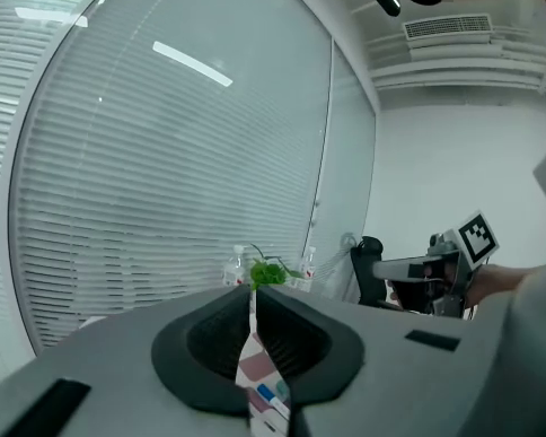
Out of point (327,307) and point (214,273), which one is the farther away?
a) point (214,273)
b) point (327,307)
a
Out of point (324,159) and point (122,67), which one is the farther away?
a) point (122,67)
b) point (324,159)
b
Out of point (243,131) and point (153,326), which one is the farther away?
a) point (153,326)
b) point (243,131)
b
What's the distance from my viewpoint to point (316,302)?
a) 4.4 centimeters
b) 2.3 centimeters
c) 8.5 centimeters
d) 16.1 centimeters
c
